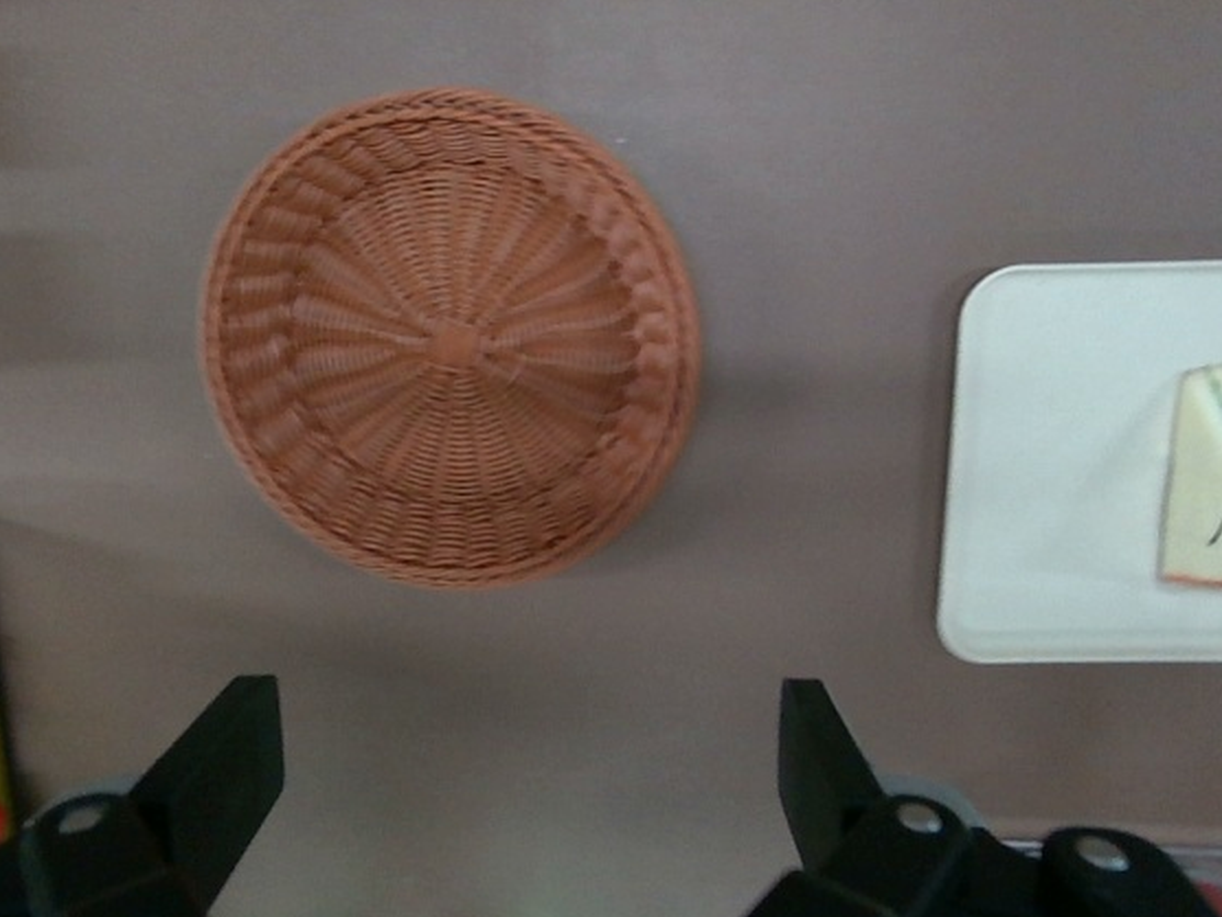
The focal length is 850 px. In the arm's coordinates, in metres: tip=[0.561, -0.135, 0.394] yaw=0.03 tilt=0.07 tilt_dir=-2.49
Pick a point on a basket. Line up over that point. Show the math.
Basket: pixel (455, 349)
Going straight down, the gripper lands at: (611, 376)
Error right in the picture: about -0.099 m
Error up in the picture: about 0.017 m
Picture right, in the arm's axes = (cos(yaw), sin(yaw)) = (cos(0.03), sin(0.03)) = (1.000, 0.030)
Picture up, in the arm's axes = (-sin(yaw), cos(yaw)) = (-0.030, 1.000)
Move = error right * picture right + error up * picture up = -0.099 * (1.000, 0.030) + 0.017 * (-0.030, 1.000) = (-0.100, 0.014) m
Goal = tip + move = (0.561, -0.135) + (-0.100, 0.014) = (0.461, -0.121) m
Length of the move = sqrt((-0.100)^2 + 0.014^2) = 0.101 m
Already lined up (within 0.02 m)? 0.101 >= 0.02, so no
